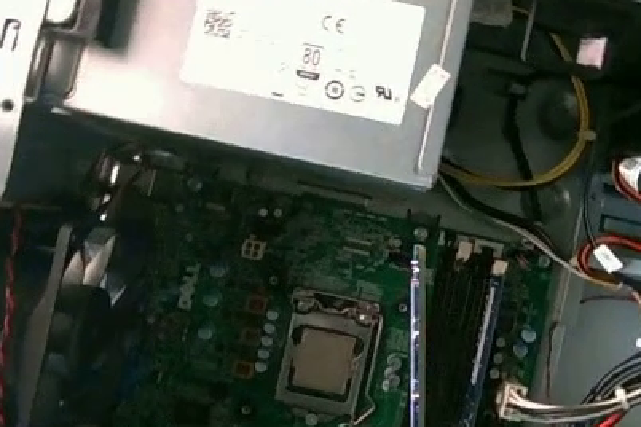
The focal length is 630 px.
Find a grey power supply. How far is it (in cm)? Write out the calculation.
Pixel: (303, 43)
Endpoints: (121, 2), (454, 81)
Apparent size = √((454 - 121)² + (81 - 2)²) = 342 px
Real size ≈ 11.9 cm
Distance = focal length · real size / apparent size = 630 · 11.9 / 342 = 21.9 cm
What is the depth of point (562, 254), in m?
0.360
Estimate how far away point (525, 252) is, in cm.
36.1
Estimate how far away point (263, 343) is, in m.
0.352
